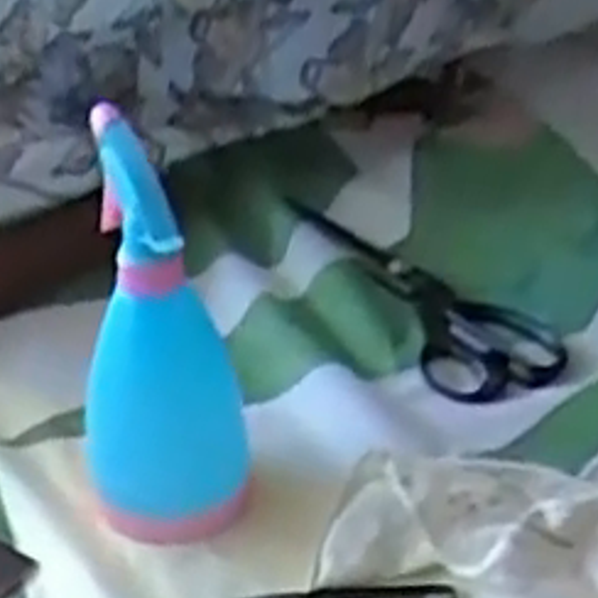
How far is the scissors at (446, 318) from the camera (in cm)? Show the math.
Opposite edges: (289, 207), (568, 348)
Actual span parallel to the image plane ≈ 19.1 cm
Span in the image = √((568 - 289)² + (348 - 207)²) = 313 px
Focal length ≈ 1440 px
Distance = focal length · actual span / span in the image = 1440 · 19.1 / 313 = 87.9 cm
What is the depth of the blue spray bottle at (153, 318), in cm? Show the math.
Opposite edges: (123, 116), (123, 535)
Actual span parallel to the image plane ≈ 20.5 cm
Span in the image = 535 - 116 = 419 px
Distance = focal length · actual span / span in the image = 1440 · 20.5 / 419 = 70.5 cm
